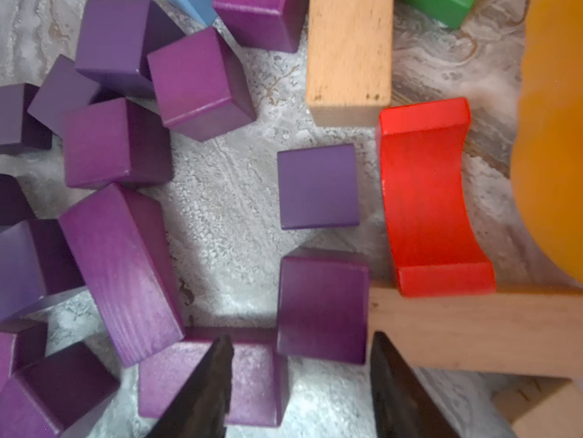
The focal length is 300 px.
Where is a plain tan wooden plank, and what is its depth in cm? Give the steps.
Location: (351, 10)
Edge pixels: (308, 26), (392, 28)
Size in pixels = sqrt((392 - 308)^2 + (28 - 26)^2) = 84 px
Real size ≈ 2.9 cm
Depth = focal length * real size / size in pixels = 300 * 2.9 / 84 = 10.4 cm
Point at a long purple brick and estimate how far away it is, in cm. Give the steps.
Location: (113, 227)
Edge pixels: (99, 190), (167, 346)
Size in pixels = sqrt((167 - 99)^2 + (346 - 190)^2) = 170 px
Real size ≈ 6.3 cm
Depth = focal length * real size / size in pixels = 300 * 6.3 / 170 = 11.1 cm
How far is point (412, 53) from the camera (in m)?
0.129
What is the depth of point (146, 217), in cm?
12.7
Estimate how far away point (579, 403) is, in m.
0.095
